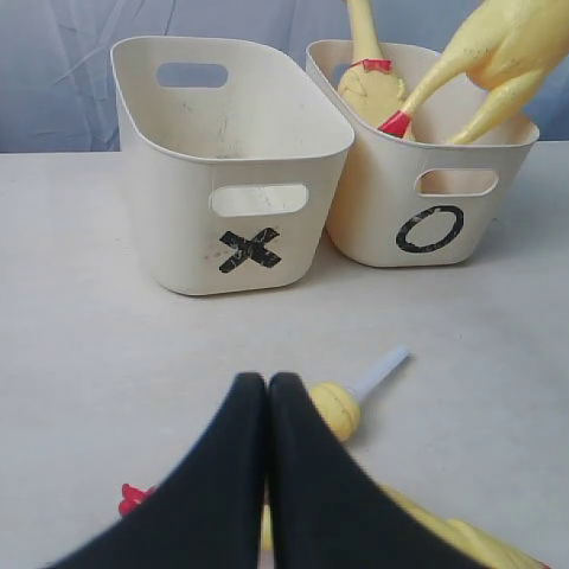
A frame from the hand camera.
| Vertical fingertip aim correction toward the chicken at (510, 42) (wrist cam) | Up. |
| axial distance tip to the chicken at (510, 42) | 15.5 inches. |
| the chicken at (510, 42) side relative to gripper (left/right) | Right. |
